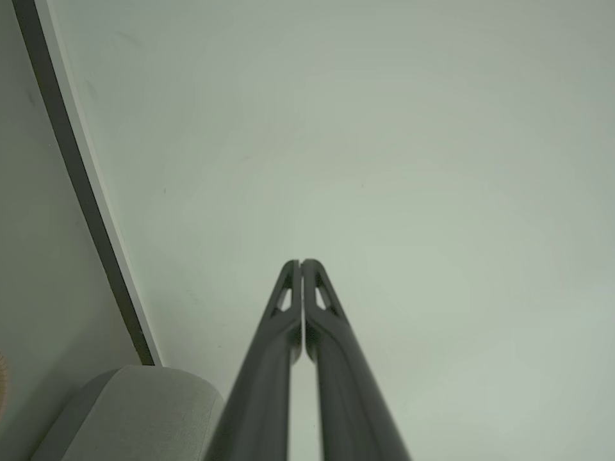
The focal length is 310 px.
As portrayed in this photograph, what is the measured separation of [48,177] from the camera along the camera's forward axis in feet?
1.90

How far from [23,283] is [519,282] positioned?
1042 millimetres

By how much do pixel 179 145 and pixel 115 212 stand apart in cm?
22.9

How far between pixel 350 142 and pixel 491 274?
18.35 inches

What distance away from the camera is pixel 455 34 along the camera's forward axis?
52.1 centimetres

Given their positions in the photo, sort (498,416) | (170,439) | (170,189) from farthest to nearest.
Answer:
(498,416), (170,189), (170,439)

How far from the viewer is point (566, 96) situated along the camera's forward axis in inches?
21.84

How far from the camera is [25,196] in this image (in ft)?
1.74

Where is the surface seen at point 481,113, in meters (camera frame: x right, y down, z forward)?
(0.313, -0.212, 0.576)

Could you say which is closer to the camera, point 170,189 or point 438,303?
point 170,189

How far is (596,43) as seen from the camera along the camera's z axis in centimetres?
51.3

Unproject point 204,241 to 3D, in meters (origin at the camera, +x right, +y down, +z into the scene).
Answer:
(-0.238, 0.024, 0.712)

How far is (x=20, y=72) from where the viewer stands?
0.51m

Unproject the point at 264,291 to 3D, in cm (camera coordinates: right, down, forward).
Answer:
(-10.7, 15.5, 78.0)

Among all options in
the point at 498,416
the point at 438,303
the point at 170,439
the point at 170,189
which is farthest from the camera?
the point at 498,416

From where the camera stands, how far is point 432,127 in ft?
1.94

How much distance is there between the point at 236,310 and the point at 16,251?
0.48 meters

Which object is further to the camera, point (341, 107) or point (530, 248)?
point (530, 248)

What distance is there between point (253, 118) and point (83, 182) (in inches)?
15.31

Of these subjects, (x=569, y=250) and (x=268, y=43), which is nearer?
(x=268, y=43)

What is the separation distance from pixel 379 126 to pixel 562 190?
39.9 cm

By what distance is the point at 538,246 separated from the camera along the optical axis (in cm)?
70.0

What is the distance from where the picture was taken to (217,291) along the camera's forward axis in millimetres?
783
